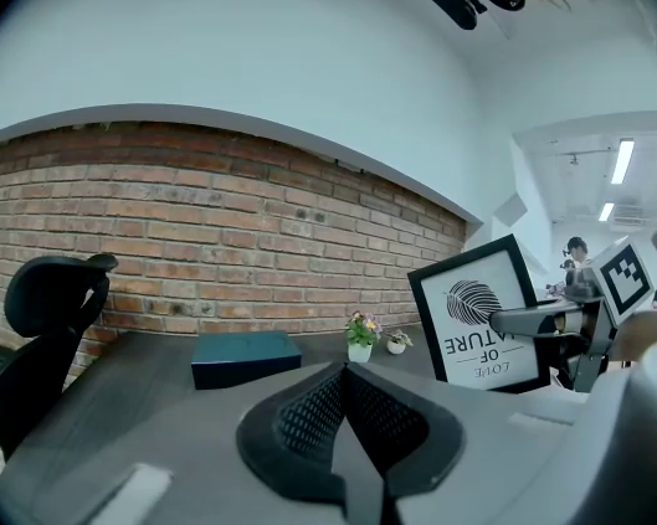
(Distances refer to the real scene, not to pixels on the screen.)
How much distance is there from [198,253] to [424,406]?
631 mm

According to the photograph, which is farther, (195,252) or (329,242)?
(329,242)

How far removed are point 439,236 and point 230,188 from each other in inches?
40.47

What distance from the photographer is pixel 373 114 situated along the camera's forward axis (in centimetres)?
57.0

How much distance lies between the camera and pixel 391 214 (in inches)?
31.77

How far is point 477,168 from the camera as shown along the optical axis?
893 millimetres

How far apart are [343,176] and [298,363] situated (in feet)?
2.129

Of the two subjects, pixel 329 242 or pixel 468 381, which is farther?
pixel 329 242

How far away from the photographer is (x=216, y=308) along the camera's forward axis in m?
0.540

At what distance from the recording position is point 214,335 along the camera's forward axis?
1.367 feet

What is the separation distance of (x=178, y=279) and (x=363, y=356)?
0.592 m

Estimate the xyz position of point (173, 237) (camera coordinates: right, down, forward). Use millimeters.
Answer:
(-460, -78, 476)

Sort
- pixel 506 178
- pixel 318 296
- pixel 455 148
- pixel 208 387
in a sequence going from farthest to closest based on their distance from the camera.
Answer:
pixel 506 178
pixel 455 148
pixel 318 296
pixel 208 387

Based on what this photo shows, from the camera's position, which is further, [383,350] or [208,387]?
[383,350]

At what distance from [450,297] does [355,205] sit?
58.2 centimetres

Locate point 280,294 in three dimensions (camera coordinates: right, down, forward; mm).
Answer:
(-165, 108, 624)

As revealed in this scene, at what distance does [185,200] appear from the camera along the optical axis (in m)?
0.484

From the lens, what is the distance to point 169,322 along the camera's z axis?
1.562 ft

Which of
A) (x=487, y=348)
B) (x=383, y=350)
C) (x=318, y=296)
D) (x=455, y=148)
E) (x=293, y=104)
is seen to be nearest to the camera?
(x=487, y=348)

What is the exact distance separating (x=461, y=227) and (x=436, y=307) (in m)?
1.166

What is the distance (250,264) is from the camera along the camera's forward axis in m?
0.579

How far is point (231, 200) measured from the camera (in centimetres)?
54.2

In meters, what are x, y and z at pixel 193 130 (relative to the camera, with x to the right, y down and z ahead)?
(-0.431, -0.418, 0.464)
